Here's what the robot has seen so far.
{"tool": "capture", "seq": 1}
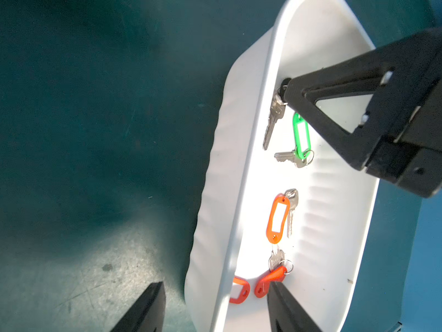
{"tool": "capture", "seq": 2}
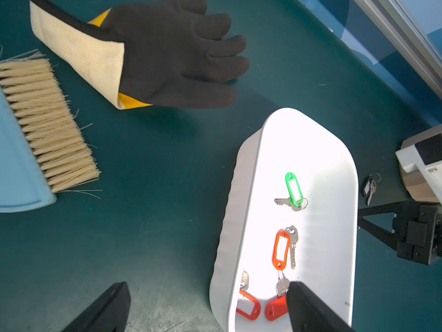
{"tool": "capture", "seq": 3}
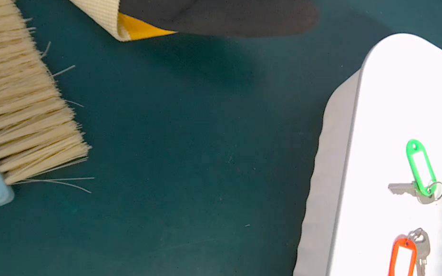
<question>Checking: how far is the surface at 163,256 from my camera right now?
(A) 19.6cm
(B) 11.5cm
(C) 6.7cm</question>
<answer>(A) 19.6cm</answer>
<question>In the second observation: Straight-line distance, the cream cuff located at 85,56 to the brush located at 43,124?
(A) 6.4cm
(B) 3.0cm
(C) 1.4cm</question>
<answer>(A) 6.4cm</answer>
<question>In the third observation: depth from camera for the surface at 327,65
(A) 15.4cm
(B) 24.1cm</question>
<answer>(B) 24.1cm</answer>
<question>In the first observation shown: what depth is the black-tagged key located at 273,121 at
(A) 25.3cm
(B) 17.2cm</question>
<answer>(B) 17.2cm</answer>
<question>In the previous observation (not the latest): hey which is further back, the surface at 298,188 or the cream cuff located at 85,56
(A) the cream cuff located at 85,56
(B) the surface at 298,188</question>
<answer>(B) the surface at 298,188</answer>
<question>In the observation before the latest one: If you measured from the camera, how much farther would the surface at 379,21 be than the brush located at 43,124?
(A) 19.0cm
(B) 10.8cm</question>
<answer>(A) 19.0cm</answer>
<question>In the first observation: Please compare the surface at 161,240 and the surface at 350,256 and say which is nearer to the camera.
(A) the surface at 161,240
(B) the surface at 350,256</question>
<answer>(A) the surface at 161,240</answer>
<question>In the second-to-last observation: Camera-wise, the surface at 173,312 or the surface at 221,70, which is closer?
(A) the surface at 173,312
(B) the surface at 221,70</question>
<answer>(A) the surface at 173,312</answer>
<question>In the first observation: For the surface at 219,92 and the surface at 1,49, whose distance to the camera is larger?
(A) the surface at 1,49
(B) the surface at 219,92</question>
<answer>(B) the surface at 219,92</answer>
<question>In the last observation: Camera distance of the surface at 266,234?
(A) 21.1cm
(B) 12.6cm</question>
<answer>(A) 21.1cm</answer>
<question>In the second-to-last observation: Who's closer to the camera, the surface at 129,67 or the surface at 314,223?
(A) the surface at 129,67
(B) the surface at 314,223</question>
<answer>(A) the surface at 129,67</answer>
